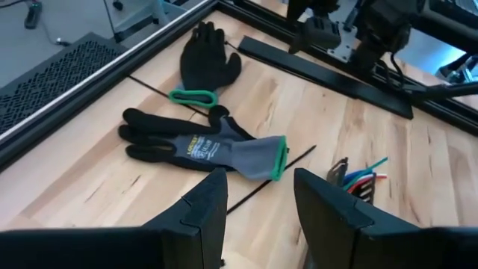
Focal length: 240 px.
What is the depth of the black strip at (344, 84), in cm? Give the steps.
True size ≈ 39.9 cm
Edges: (240, 44), (411, 111)
Size in the image = √((411 − 240)² + (111 − 44)²) = 184 px
Distance = focal length × true size ÷ size in the image = 240 × 39.9 ÷ 184 = 52.0 cm
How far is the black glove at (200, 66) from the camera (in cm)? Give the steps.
True size ≈ 10.3 cm
Edges: (181, 56), (232, 82)
Size in the image = √((232 − 181)² + (82 − 56)²) = 57 px
Distance = focal length × true size ÷ size in the image = 240 × 10.3 ÷ 57 = 43.4 cm
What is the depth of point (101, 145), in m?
0.319
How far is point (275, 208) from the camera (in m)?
0.328
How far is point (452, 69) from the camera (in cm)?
239.7
